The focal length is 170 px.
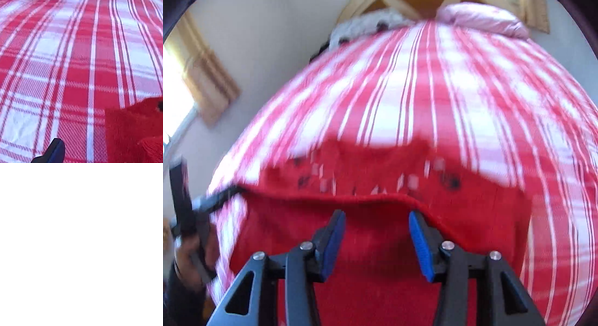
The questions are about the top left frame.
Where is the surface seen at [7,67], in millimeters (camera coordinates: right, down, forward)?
(-122, -25, 257)

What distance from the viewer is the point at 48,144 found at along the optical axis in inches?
6.91

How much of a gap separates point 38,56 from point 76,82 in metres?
0.088

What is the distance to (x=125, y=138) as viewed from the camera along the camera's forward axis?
0.154m

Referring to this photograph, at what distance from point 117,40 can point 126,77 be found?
0.345ft

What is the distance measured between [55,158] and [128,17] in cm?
43.5

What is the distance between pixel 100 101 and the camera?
21.9 cm

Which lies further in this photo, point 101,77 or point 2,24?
point 2,24

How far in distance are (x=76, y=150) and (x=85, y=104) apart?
64 millimetres

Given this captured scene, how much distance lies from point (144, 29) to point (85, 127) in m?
0.298

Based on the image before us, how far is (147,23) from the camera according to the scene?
424mm

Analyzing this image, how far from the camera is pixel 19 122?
7.55 inches

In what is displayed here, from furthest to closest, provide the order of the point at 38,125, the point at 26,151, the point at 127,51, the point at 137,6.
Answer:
the point at 137,6 > the point at 127,51 > the point at 38,125 > the point at 26,151

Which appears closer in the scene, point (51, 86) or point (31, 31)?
point (51, 86)

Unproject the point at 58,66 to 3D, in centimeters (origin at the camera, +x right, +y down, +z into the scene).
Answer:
(-3.7, -2.4, 26.4)

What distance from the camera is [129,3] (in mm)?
551

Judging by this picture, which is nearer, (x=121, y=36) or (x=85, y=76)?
(x=85, y=76)

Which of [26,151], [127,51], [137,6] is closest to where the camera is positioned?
[26,151]

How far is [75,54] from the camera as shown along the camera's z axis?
289 mm

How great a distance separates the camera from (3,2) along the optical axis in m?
0.486

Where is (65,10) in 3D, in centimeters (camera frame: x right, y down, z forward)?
(-5.0, -19.7, 43.9)

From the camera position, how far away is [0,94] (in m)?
0.218

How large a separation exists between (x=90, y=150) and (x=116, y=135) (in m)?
0.037
